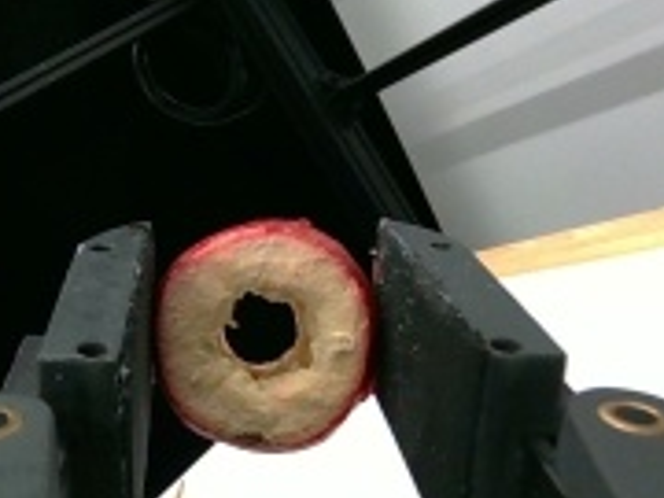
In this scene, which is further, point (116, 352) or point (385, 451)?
point (385, 451)

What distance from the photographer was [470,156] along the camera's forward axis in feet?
5.823

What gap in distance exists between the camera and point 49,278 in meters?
1.280

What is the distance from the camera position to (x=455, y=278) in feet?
0.285

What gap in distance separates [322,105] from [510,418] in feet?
4.811

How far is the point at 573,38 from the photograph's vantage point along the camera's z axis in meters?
1.556

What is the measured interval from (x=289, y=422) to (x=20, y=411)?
0.094 ft

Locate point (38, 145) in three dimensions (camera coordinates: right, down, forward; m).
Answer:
(-0.498, -0.176, 1.302)

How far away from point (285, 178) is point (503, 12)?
55.2 cm

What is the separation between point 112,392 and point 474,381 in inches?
1.27

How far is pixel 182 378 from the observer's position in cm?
8.3

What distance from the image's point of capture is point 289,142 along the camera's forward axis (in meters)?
1.587

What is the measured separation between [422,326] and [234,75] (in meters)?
1.517

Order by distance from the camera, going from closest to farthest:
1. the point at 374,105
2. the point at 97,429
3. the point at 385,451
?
the point at 97,429 < the point at 385,451 < the point at 374,105

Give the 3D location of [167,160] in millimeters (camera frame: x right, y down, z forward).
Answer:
(-307, -165, 1465)

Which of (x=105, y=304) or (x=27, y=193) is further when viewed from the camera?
(x=27, y=193)

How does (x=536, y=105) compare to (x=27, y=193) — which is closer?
(x=27, y=193)

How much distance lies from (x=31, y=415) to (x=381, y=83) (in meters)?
1.416

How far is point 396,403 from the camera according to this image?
0.096m

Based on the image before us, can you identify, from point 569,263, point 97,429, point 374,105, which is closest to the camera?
point 97,429

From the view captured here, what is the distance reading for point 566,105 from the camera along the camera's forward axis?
161.5cm

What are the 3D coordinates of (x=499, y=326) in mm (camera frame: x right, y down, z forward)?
(15, 7, 77)

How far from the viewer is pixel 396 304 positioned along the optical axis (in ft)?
0.314
